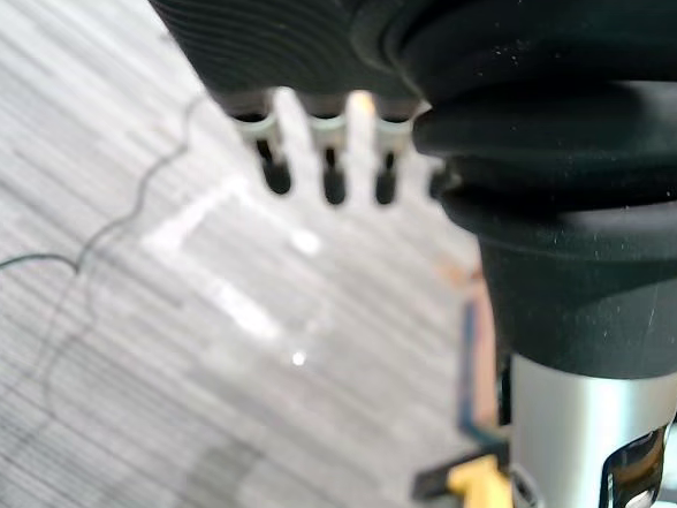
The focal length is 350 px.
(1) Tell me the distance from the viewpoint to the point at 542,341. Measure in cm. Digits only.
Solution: 8.3
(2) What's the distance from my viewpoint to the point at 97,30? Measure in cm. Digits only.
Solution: 91.0
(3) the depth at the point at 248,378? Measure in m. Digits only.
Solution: 0.600
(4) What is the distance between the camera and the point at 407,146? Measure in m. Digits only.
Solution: 0.151
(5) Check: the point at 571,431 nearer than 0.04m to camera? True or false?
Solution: false
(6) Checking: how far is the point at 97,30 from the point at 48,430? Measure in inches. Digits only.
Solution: 37.0
